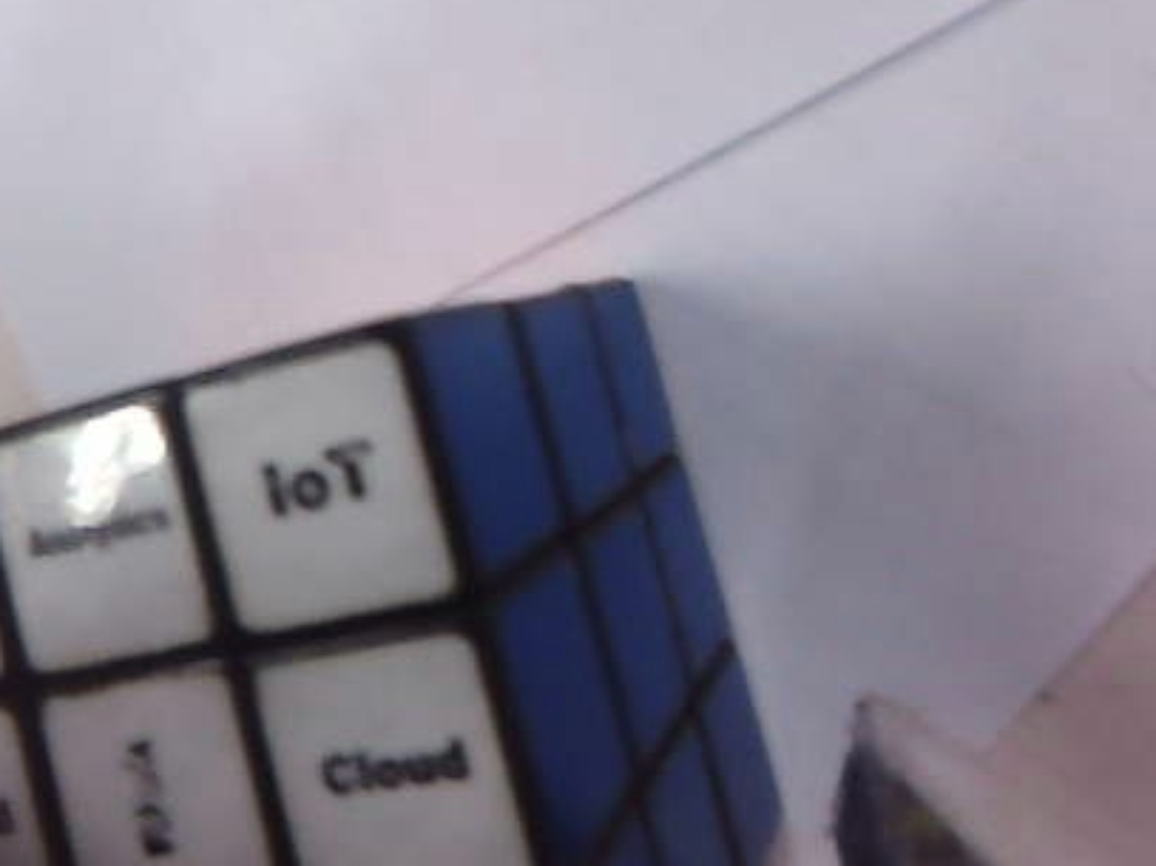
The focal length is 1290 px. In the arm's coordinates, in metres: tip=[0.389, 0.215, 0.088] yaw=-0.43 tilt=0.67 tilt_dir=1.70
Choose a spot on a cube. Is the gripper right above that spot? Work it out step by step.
Cube: at (291, 685)
Where the gripper would land: (324, 773)
Error right in the image ≈ 0.003 m
Error up in the image ≈ 0.009 m
Image right, in the arm's axes = (cos(yaw), sin(yaw)) = (cos(-0.43), sin(-0.43)) = (0.909, -0.417)
Image up, in the arm's axes = (-sin(yaw), cos(yaw)) = (0.417, 0.909)
Move = error right · image right + error up · image up = 0.003 · (0.909, -0.417) + 0.009 · (0.417, 0.909) = (0.006, 0.007) m
Target = tip + move = (0.389, 0.215) + (0.006, 0.007) = (0.395, 0.222) m
Length of the move = √(0.006² + 0.007²) = 0.009 m
Lined up (within 0.02 m)? 0.009 < 0.02, so yes
